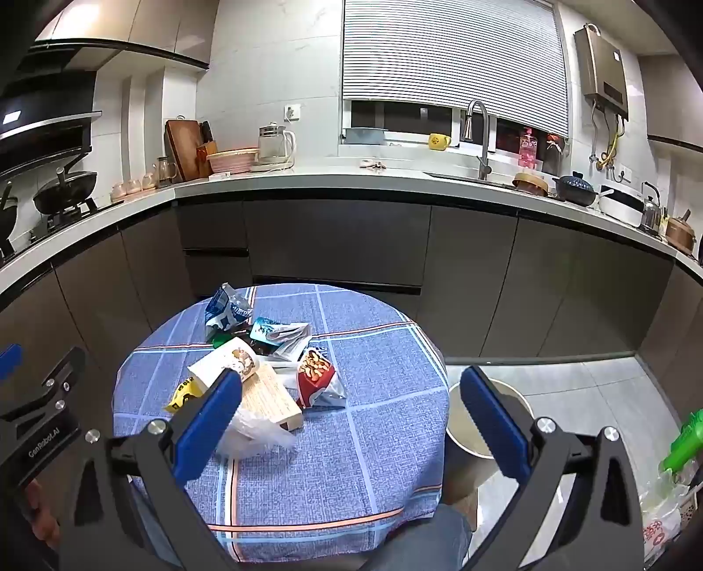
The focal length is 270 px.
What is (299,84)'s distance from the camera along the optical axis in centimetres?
113.8

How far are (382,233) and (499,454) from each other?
889mm

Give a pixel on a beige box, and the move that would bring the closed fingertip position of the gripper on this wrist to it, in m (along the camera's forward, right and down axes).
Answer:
(275, 398), offset (0.180, -0.097, 0.095)

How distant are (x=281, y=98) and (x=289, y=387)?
149.0 cm

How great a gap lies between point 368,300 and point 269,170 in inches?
37.00

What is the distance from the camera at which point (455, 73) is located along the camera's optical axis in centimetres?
104.8

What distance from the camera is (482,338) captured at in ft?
3.580

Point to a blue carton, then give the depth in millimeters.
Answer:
(226, 308), 435 millimeters

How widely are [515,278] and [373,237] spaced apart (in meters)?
0.585

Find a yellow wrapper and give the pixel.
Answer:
[182,395]

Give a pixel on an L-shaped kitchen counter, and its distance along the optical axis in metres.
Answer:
(352,180), 0.838 metres

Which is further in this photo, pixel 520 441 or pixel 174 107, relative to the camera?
pixel 174 107

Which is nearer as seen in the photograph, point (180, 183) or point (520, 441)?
point (520, 441)

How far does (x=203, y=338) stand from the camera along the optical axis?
1.478ft

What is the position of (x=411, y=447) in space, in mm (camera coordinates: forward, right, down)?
(281, 70, 186)

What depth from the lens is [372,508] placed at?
212 mm

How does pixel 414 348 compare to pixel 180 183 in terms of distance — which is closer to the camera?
pixel 414 348

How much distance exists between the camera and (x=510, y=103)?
3.516 feet

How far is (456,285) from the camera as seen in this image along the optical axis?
98.1cm

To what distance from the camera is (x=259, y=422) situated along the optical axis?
24.1 cm

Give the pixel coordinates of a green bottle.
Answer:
[683, 439]

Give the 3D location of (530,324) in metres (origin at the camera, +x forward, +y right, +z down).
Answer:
(1.022, 0.796, 0.143)

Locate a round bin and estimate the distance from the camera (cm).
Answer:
(464, 423), 54.1 cm
